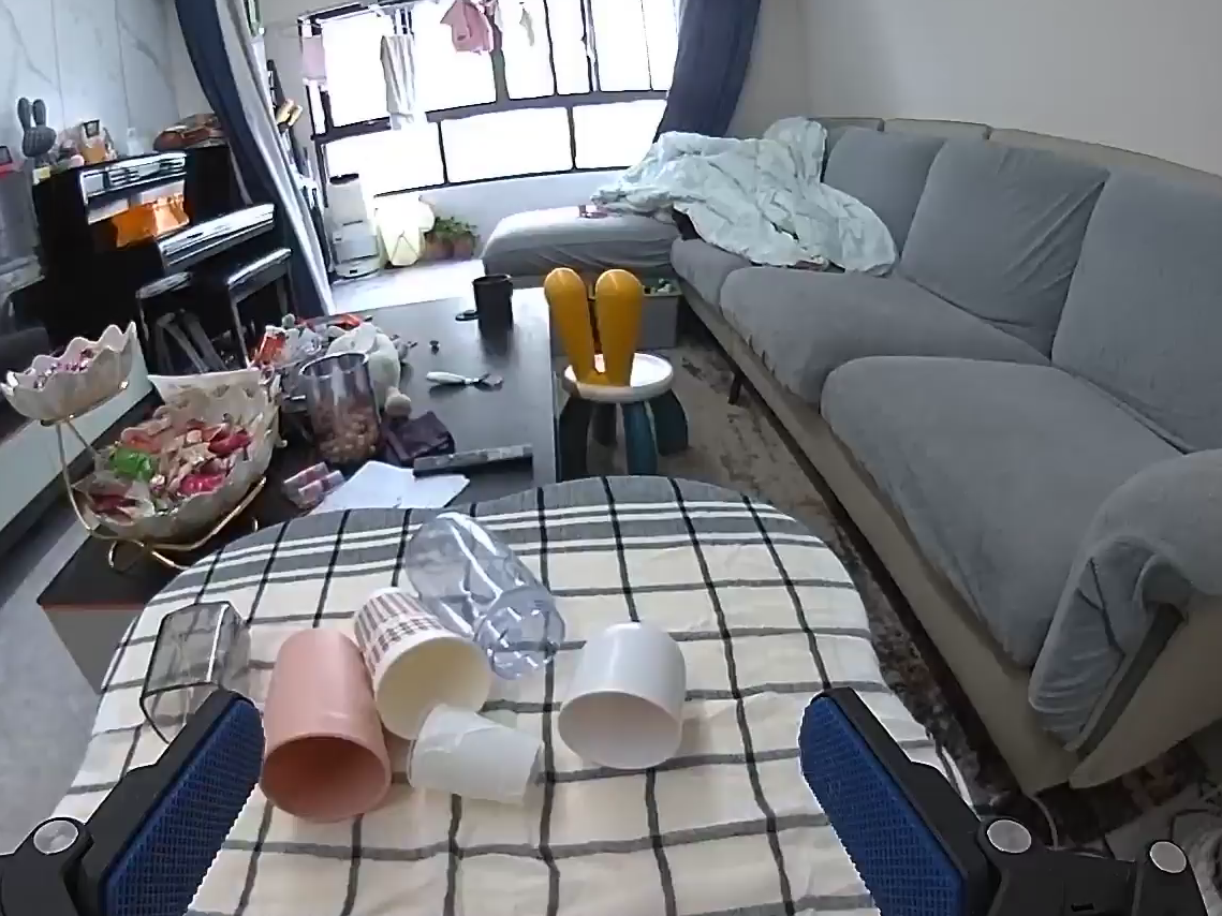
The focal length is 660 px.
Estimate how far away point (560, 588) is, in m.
0.500
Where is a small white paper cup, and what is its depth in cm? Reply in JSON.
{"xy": [423, 668], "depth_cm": 36.9}
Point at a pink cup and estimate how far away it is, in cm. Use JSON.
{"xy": [327, 765], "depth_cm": 35.3}
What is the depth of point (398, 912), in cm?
28.8
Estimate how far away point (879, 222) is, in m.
1.722
